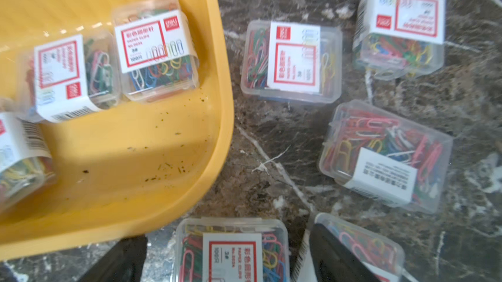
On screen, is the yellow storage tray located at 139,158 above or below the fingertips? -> Above.
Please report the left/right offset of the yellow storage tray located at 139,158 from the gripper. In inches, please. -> Left: 2.7 inches.
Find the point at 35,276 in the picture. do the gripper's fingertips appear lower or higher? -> Higher.
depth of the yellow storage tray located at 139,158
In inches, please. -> Roughly 5.9 inches.
